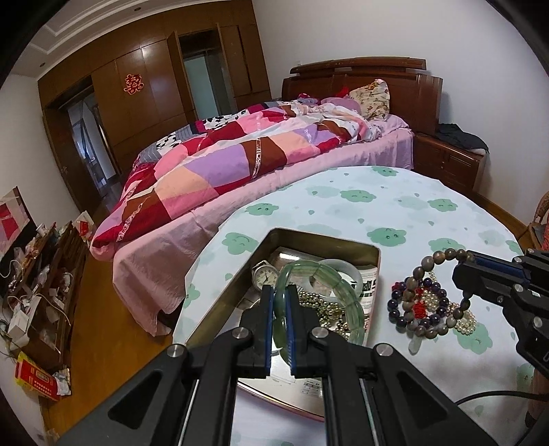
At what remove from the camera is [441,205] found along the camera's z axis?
0.32 metres

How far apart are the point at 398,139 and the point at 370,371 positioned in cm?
147.2

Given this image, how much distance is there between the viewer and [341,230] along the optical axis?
33.2 cm

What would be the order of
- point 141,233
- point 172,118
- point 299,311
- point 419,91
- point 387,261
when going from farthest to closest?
1. point 172,118
2. point 419,91
3. point 141,233
4. point 387,261
5. point 299,311

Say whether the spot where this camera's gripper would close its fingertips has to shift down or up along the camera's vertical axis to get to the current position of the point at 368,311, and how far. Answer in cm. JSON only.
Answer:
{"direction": "down", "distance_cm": 4.8}

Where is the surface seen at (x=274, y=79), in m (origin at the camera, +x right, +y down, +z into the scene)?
(-0.036, -2.519, 2.710)

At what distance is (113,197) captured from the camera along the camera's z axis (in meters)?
2.81

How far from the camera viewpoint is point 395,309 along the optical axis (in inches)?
8.02

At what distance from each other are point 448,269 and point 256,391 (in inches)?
11.49

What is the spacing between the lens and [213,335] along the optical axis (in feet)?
0.68

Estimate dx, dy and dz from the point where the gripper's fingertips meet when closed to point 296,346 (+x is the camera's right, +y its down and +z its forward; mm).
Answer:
(8, 7, -58)

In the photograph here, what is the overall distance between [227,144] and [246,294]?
85.4cm

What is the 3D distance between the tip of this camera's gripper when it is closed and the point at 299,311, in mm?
40

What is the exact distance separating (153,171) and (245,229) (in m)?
0.91

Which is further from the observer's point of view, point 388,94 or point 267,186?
point 388,94

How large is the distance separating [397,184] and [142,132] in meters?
3.21

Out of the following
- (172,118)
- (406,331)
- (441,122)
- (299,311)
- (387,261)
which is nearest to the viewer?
(299,311)

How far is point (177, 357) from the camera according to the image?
60 millimetres

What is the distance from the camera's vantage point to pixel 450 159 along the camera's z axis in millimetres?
966

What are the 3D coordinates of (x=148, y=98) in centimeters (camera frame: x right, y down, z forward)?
(-180.6, -193.4, 208.0)

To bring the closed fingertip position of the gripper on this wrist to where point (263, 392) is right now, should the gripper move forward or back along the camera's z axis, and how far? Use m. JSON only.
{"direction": "forward", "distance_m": 0.030}

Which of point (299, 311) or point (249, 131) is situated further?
point (249, 131)

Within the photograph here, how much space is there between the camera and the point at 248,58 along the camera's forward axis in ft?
7.96

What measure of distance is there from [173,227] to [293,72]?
257.7 cm

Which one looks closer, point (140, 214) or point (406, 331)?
point (406, 331)

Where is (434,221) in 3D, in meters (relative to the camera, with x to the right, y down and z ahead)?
(0.283, -0.028, 0.301)

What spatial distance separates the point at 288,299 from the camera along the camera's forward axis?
10.4cm
